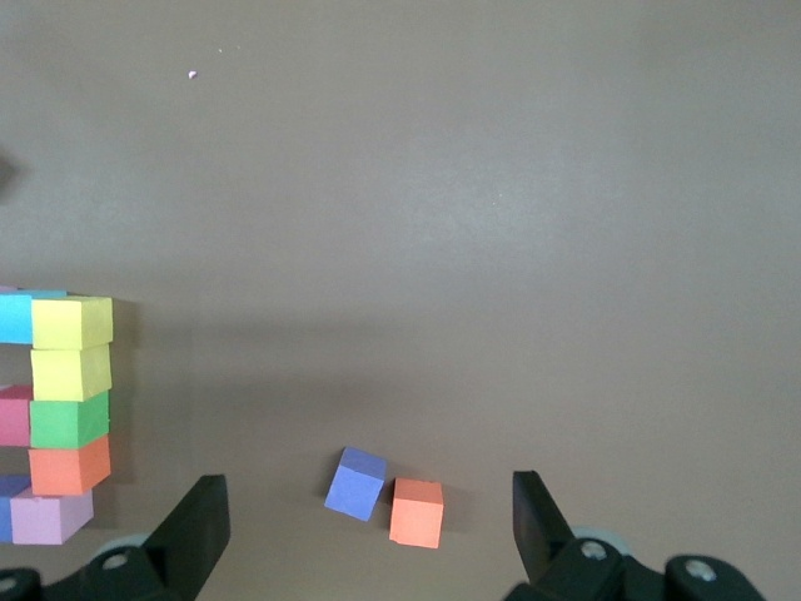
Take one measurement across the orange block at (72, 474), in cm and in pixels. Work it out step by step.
Real size ≈ 5.7 cm
Edges: (67, 450), (76, 494)
Size in the image = √((76 - 67)² + (494 - 450)²) = 45 px
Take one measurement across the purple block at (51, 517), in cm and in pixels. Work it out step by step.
Real size ≈ 5.8 cm
Edges: (51, 497), (51, 544)
Size in the image = 544 - 497 = 47 px
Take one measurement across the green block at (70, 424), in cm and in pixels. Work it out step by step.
Real size ≈ 5.6 cm
Edges: (67, 402), (74, 447)
Size in the image = √((74 - 67)² + (447 - 402)²) = 46 px
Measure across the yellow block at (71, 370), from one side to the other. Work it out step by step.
Real size ≈ 6.0 cm
Edges: (70, 351), (73, 399)
Size in the image = √((73 - 70)² + (399 - 351)²) = 48 px
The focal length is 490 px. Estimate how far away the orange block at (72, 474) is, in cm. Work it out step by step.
Distance = focal length × real size / size in the image = 490 × 5.7 / 45 = 62.1 cm
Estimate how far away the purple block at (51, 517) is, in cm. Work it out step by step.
Distance = focal length × real size / size in the image = 490 × 5.8 / 47 = 60.5 cm
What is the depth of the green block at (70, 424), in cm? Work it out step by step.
Distance = focal length × real size / size in the image = 490 × 5.6 / 46 = 59.7 cm
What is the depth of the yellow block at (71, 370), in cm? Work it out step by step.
Distance = focal length × real size / size in the image = 490 × 6.0 / 48 = 61.2 cm
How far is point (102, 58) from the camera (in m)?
0.602
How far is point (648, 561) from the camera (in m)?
0.664
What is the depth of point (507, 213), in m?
0.619
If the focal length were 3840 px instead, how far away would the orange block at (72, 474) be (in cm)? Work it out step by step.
Distance = focal length × real size / size in the image = 3840 × 5.7 / 45 = 486.4 cm
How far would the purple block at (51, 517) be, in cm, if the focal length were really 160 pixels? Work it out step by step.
Distance = focal length × real size / size in the image = 160 × 5.8 / 47 = 19.7 cm
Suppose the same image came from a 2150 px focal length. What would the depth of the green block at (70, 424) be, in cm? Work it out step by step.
Distance = focal length × real size / size in the image = 2150 × 5.6 / 46 = 261.7 cm
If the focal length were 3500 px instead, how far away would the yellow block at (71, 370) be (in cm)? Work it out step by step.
Distance = focal length × real size / size in the image = 3500 × 6.0 / 48 = 437.5 cm
